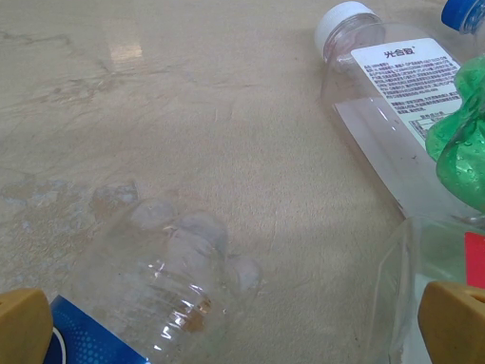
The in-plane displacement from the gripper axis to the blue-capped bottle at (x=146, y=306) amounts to 36 millimetres to the left and 51 millimetres down.
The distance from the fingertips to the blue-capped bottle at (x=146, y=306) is 78 millimetres.
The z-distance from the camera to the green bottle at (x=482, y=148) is 106 millimetres.
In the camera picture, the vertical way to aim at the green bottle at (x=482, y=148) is up.
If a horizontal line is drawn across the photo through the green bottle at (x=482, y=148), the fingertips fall below it.
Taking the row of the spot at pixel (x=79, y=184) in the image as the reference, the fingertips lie below it.
